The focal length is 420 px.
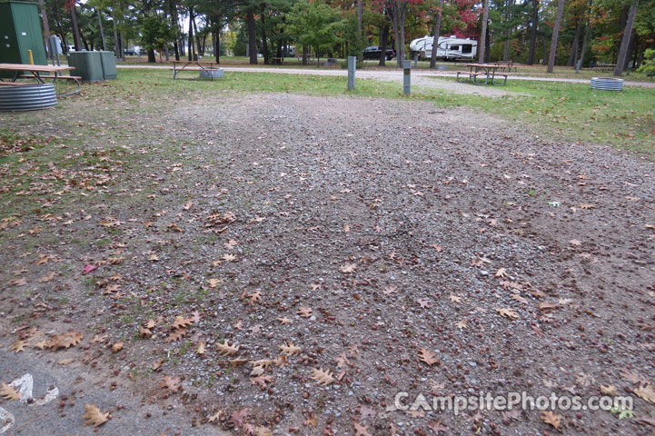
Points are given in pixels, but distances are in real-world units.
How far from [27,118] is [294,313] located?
29.0ft

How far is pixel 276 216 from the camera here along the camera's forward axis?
515cm

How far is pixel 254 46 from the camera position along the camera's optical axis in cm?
3228

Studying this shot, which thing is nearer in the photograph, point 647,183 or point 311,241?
point 311,241

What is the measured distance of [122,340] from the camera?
3203 millimetres

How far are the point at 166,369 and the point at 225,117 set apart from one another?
26.4 feet

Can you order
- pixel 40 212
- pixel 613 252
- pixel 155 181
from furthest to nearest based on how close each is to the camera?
pixel 155 181 → pixel 40 212 → pixel 613 252

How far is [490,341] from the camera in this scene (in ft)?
10.4

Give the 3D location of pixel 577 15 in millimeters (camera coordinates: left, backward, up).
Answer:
(-20562, -34375, 16637)

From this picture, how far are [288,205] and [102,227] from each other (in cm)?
220

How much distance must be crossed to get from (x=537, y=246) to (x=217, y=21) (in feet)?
110

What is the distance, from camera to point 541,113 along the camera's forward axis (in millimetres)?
11461

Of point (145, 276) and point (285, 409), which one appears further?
point (145, 276)

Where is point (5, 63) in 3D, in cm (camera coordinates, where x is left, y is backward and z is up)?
(1102, -1431, 531)

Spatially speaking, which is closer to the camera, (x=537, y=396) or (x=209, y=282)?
(x=537, y=396)

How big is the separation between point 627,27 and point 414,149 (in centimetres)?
2130

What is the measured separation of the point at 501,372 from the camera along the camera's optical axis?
2.88 meters

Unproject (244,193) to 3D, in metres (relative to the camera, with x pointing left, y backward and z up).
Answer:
(1.15, -5.82, 0.35)

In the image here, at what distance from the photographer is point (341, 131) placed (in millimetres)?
9094

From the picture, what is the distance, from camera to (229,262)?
4.23 metres

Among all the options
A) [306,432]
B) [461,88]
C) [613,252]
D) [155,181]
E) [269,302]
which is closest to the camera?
[306,432]

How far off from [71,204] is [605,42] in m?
39.1

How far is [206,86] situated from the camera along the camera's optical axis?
15727 mm
